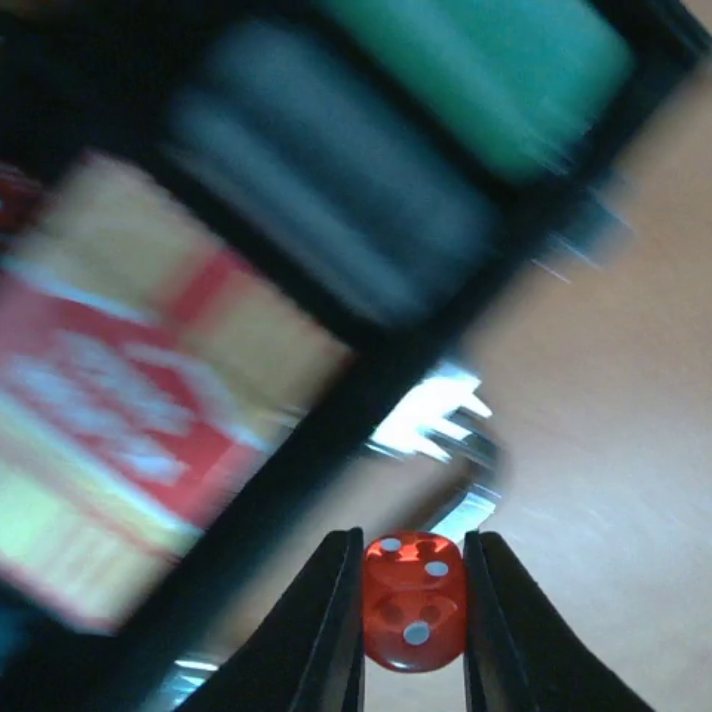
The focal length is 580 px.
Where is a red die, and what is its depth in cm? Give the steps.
Location: (413, 570)
Edge pixels: (414, 533), (414, 671)
Apparent size = 671 - 533 = 138 px
Real size: about 2.0 cm
Distance = focal length * real size / apparent size = 580 * 2.0 / 138 = 8.4 cm
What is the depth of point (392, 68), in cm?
12.3
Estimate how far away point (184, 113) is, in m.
0.12
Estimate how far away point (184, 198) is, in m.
0.12
